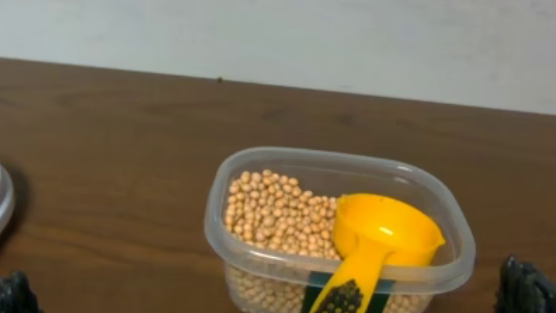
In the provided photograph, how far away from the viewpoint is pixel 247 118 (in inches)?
20.81

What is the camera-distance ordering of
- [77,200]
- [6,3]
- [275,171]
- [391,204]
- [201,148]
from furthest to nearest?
[6,3] → [201,148] → [77,200] → [275,171] → [391,204]

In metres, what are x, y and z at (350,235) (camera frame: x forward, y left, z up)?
(0.274, -0.043, -0.047)

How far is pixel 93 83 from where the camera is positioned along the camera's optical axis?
0.56 meters

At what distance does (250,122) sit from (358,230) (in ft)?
0.90

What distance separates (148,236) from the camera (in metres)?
0.34

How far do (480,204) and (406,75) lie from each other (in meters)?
0.23

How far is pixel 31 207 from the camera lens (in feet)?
1.17

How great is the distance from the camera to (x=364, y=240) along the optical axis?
10.31 inches

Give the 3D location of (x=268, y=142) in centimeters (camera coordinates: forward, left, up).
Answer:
(48.7, 1.0, 1.5)

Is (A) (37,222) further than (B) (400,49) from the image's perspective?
No

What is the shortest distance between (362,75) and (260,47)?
0.14 metres

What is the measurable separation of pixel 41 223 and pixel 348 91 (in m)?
0.42

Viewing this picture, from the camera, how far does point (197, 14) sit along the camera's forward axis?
0.57 meters

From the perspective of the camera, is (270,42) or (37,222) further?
(270,42)

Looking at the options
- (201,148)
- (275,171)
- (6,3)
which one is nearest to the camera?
(275,171)

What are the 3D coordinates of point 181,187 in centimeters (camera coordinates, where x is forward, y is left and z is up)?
(40.3, 8.6, -2.7)

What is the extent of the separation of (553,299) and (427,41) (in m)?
0.56

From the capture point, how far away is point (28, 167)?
1.313 feet

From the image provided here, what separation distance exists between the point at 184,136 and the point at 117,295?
8.48 inches

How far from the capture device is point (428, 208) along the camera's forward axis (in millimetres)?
315

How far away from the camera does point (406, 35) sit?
58.4cm

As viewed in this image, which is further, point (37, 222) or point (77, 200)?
point (77, 200)
